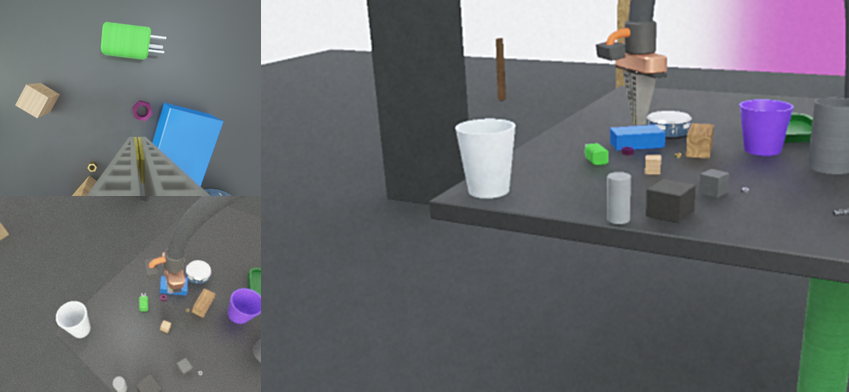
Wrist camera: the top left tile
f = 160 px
How would the gripper need to translate, in its own coordinates, for its tips to touch the plug at (128, 41)? Reply in plain English.
=> The move that takes the tool tip to the plug at (128, 41), in its own frame, is 0.3 inches to the left, 3.4 inches up and 1.1 inches forward.
to reach the nut at (144, 116) do the jaws go right? Answer yes or no.
=> yes
In the left-right direction, how far is the block at (37, 99) from the fingers? Reply in plain English.
=> Relative to the jaws, the side-to-side position of the block at (37, 99) is 3.7 inches to the left.
To get my fingers lined up with the box at (187, 138), which way and how far do I move sideways? Reply in plain English.
=> Compared with the fingertips, the box at (187, 138) sits off to the side by 2.0 inches to the right.
How far up or down in the gripper frame must the TCP shift to be aligned with the block at (37, 99)? Reply in plain English.
=> The TCP, moving up or down in the tool frame to center on the block at (37, 99), needs to go 1.3 inches up.
How far in front of the tool tip does the box at (187, 138) sit along the tool axis, ignoring sideways offset? Reply in plain English.
=> In the gripper's forward direction, the gap from the tips to the box at (187, 138) measures 0.9 inches.
Along the gripper's forward direction, how far do the fingertips have left to the block at (37, 99)? Reply in plain English.
=> Counting only the direction the gripper points, the block at (37, 99) is ahead of the jaw tips by 1.2 inches.
